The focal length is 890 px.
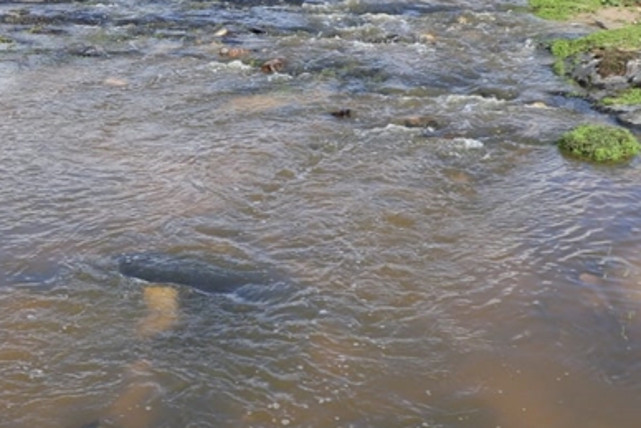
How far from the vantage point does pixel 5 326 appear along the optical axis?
6910 mm

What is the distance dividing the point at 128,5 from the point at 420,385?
13290 millimetres

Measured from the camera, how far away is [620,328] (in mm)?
7495

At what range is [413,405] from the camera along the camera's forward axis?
6392 millimetres

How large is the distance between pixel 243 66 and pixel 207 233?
19.4 ft

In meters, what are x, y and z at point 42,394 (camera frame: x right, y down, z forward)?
(-1.96, 1.27, 6.17)

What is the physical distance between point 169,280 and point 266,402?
5.98 feet

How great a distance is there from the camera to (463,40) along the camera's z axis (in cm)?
1556

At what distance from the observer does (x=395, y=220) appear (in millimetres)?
9027

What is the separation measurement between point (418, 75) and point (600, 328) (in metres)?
6.86

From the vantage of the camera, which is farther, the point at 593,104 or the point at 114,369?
the point at 593,104

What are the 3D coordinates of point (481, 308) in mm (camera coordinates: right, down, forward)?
(1295, 761, 7620)

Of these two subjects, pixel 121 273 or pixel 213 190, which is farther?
pixel 213 190

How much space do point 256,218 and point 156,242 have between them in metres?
1.11

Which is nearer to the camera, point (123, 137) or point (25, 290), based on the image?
point (25, 290)

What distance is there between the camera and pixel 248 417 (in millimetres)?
6156

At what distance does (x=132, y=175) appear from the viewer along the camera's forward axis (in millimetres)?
9854

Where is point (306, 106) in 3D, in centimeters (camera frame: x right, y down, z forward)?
(-21, -148, 1226)

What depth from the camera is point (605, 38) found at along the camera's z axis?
15.0 m

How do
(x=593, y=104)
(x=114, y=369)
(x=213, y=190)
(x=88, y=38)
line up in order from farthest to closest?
1. (x=88, y=38)
2. (x=593, y=104)
3. (x=213, y=190)
4. (x=114, y=369)

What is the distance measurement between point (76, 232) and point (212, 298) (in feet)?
6.04

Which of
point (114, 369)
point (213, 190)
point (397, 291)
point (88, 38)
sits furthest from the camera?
point (88, 38)

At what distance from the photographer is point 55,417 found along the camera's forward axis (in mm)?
5976
